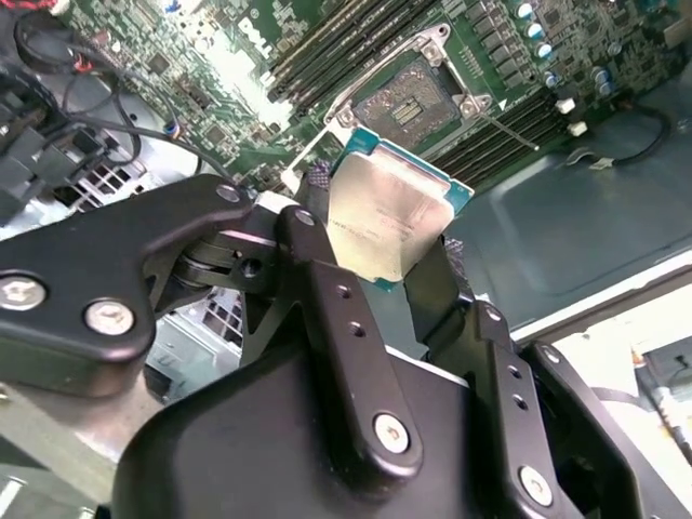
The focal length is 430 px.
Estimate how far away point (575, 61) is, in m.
0.280
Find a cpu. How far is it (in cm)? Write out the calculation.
Position in the image: (389, 207)
Endpoints: (329, 181), (433, 242)
Apparent size = √((433 - 329)² + (242 - 181)²) = 121 px
Actual size ≈ 4.2 cm
Distance from the camera = focal length × actual size / apparent size = 430 × 4.2 / 121 = 14.9 cm
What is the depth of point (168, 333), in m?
0.328
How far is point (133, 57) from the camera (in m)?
0.289
